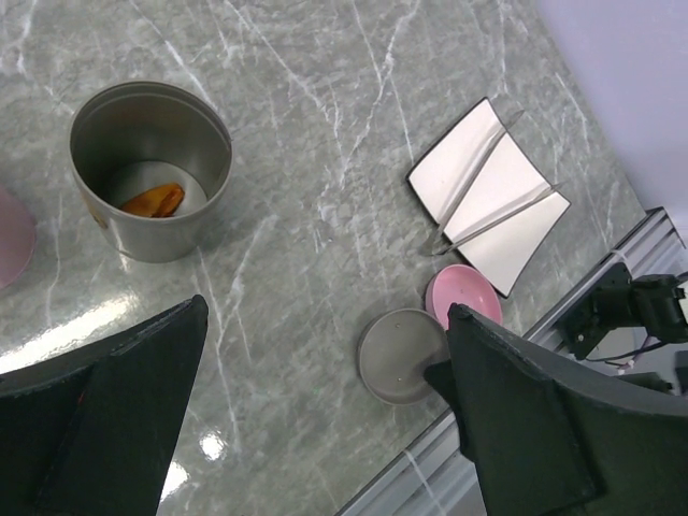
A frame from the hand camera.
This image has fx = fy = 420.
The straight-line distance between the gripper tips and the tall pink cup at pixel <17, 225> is 31.6 centimeters.
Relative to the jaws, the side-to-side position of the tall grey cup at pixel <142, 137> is 17.2 centimeters left.
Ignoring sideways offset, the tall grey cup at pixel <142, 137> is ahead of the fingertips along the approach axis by 23.1 centimeters.
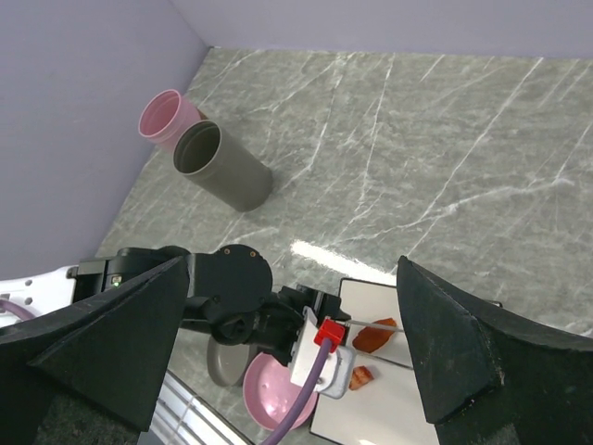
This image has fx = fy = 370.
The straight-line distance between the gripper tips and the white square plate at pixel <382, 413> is 40.0 centimeters.
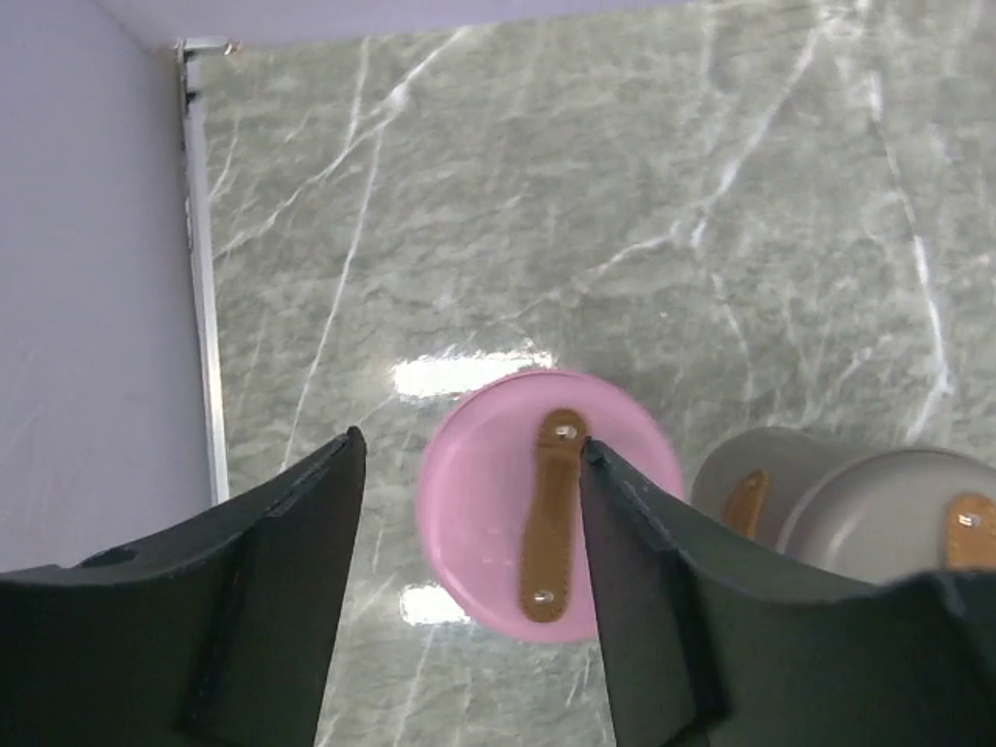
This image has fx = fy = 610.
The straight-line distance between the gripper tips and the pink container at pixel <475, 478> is 9.1 centimeters.
